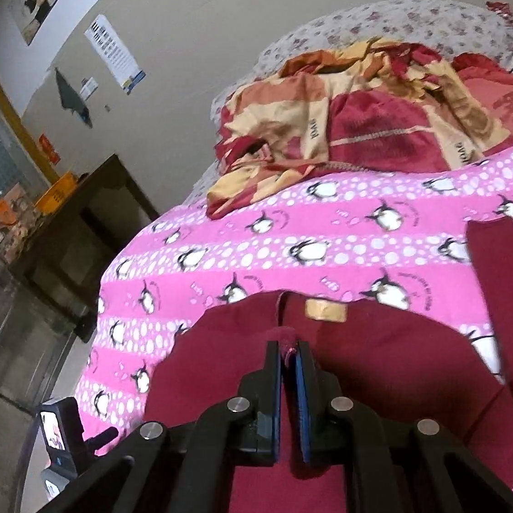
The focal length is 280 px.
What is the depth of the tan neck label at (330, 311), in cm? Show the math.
Physical size ≈ 4.4 cm
Opposite edges: (304, 308), (346, 313)
Size in pixels = √((346 - 304)² + (313 - 308)²) = 42 px
Depth = focal length × physical size / size in pixels = 280 × 4.4 / 42 = 29.3 cm
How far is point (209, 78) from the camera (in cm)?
102.5
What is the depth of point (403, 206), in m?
0.363
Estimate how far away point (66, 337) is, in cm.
178.6
